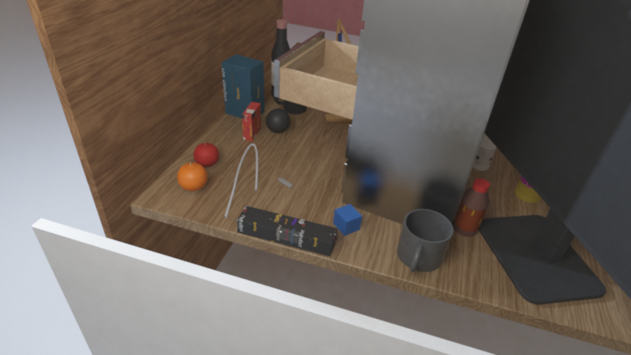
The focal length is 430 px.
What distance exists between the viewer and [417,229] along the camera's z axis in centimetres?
86.9

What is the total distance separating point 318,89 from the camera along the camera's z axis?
0.854 meters

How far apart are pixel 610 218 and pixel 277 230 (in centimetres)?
56.2

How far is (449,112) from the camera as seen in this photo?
0.738 metres

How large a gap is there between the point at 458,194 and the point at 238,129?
2.066ft

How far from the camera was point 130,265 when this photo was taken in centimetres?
67.2

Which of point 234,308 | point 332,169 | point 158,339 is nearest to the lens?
point 234,308

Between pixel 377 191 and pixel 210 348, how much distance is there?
0.439 m

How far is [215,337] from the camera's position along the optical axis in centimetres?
72.1

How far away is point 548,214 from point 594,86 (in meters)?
0.256

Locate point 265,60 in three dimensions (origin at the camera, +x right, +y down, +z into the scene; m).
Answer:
(-0.190, -0.448, 1.644)

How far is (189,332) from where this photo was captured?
739mm

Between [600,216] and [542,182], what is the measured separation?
144mm

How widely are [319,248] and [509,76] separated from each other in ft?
1.779

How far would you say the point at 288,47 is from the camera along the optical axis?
126.0 centimetres

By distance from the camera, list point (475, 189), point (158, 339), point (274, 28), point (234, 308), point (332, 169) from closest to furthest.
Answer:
point (234, 308) < point (158, 339) < point (475, 189) < point (332, 169) < point (274, 28)

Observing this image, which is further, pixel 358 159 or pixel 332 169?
pixel 332 169

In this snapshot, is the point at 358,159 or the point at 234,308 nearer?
the point at 234,308

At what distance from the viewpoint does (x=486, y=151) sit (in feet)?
3.476

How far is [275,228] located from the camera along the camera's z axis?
0.833 metres

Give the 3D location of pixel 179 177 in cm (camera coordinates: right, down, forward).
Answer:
(-29.6, -0.1, 93.5)

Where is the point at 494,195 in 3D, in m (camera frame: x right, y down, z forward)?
(0.422, 0.042, 1.016)

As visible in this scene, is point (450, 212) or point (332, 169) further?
point (332, 169)
